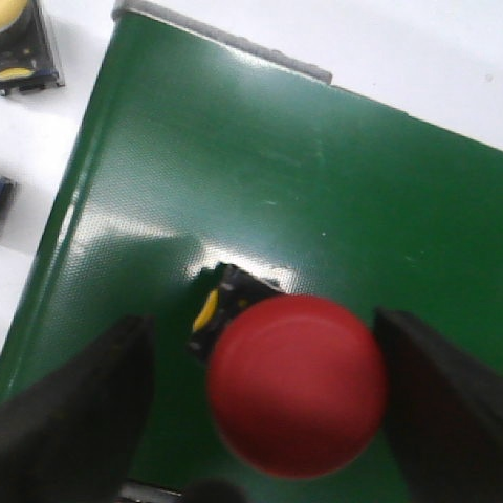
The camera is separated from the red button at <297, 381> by 4.0 inches.
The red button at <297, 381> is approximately 1.5 inches in width.
